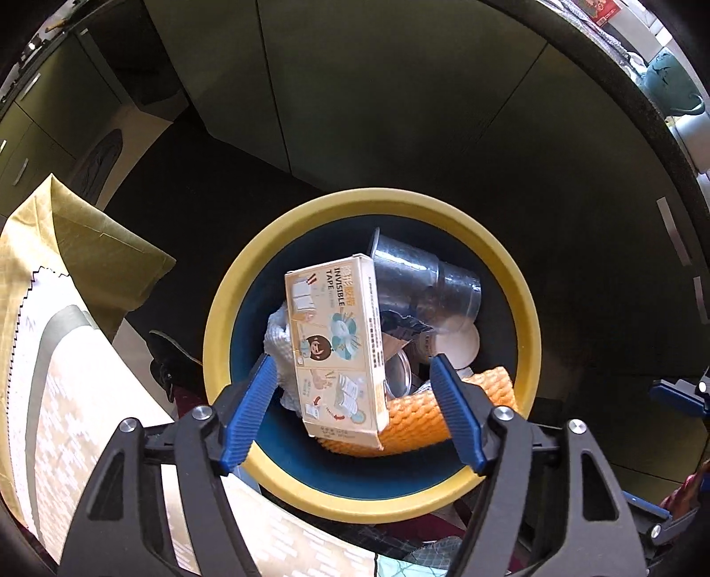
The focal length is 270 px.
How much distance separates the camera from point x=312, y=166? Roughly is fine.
68 centimeters
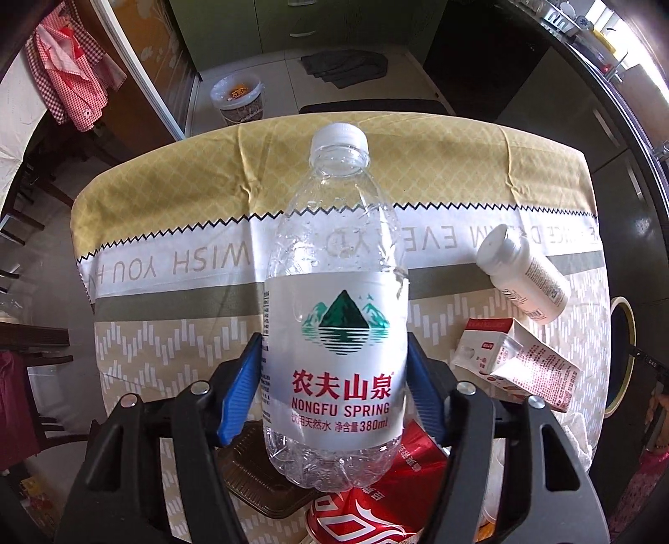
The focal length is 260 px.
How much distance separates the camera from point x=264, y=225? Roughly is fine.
18 centimeters
